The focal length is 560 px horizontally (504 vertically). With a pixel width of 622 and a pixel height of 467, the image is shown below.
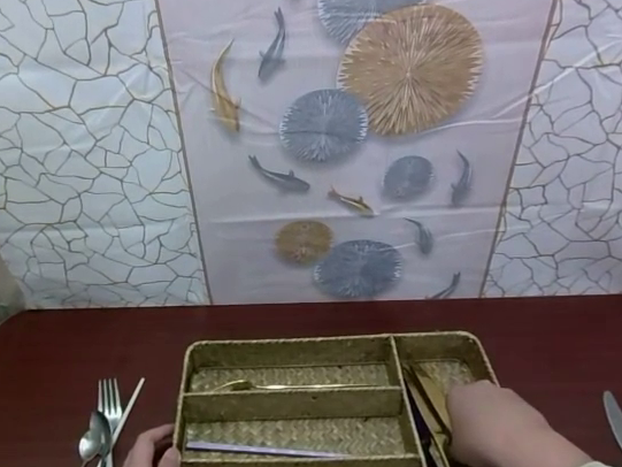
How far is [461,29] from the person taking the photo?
1.866ft

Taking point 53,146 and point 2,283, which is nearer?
point 53,146

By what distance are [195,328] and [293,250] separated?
0.639 feet

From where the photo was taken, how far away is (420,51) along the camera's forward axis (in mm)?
577

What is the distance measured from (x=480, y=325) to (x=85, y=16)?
636 millimetres

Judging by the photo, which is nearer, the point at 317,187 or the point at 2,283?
the point at 317,187

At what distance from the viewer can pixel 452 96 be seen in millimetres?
616

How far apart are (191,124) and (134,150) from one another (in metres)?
0.077

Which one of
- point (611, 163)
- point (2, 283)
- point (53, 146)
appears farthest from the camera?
point (2, 283)

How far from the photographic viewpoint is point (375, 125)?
629 mm

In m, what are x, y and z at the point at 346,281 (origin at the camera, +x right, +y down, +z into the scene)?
(0.049, 0.076, 0.800)

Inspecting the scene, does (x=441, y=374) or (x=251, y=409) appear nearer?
(x=251, y=409)

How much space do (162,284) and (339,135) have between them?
35.0 cm

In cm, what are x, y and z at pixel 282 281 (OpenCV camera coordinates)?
(-4.1, 7.6, 79.2)

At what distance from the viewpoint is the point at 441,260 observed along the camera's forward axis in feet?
2.592

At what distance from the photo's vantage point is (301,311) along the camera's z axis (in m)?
0.829

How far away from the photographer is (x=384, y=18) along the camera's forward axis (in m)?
0.552

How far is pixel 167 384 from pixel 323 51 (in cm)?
47.9

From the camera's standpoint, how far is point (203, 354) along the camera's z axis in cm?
71.0

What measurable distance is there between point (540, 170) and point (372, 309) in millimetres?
302

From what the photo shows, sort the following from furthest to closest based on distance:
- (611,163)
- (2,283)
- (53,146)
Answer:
(2,283), (611,163), (53,146)

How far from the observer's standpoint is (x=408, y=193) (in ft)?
2.310

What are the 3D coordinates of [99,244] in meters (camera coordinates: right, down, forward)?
(-0.281, 0.016, 0.718)
